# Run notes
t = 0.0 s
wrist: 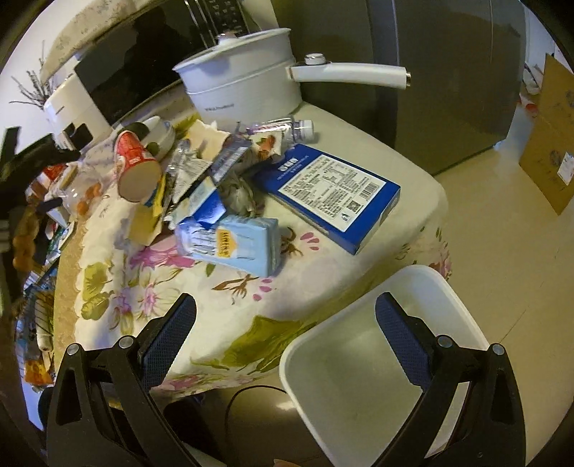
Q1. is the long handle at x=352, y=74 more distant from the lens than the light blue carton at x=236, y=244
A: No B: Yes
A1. B

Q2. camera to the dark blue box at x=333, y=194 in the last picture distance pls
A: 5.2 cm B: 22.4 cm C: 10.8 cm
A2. B

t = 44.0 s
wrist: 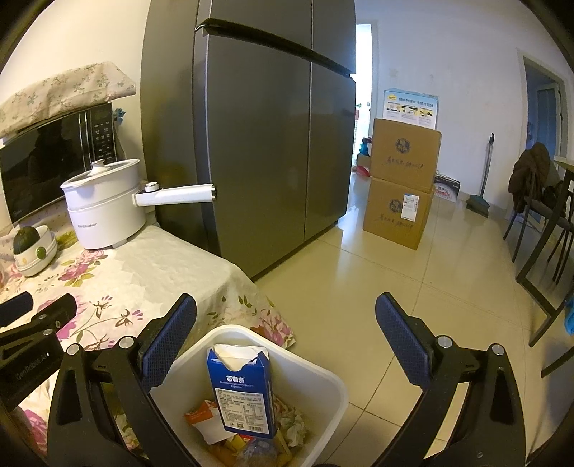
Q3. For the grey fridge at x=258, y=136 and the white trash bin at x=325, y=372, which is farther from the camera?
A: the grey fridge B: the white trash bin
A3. A

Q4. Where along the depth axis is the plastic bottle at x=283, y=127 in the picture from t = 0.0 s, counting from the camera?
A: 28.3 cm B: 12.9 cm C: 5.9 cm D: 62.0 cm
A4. A

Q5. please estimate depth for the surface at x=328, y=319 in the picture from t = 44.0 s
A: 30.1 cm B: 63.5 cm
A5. B

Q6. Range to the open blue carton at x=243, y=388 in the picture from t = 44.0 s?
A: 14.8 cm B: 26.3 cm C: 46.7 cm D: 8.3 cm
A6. B

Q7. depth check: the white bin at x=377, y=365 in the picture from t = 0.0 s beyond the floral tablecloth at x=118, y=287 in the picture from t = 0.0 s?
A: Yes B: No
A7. A

